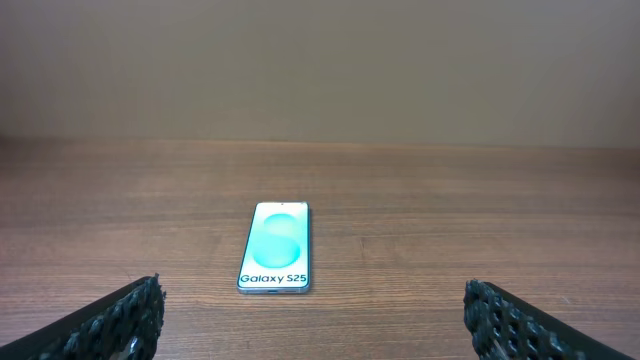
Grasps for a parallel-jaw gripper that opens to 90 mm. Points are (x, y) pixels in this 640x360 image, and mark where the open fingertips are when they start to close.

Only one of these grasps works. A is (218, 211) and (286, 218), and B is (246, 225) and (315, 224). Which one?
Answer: B

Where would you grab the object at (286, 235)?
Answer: [[237, 242], [318, 244]]

